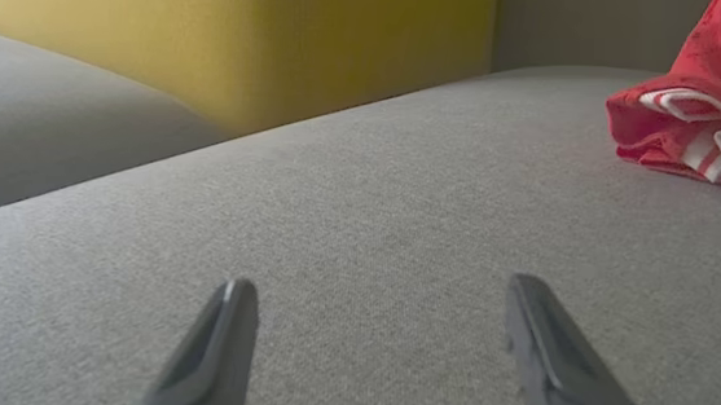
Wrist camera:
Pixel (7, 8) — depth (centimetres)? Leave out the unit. 86.7
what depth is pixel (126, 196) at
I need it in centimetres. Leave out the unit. 29.8
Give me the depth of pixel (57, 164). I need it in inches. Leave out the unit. 18.7
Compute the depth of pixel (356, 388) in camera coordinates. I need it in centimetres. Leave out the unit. 16.8
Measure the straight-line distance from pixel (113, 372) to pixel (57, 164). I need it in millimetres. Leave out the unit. 346
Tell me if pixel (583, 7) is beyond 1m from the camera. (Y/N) N
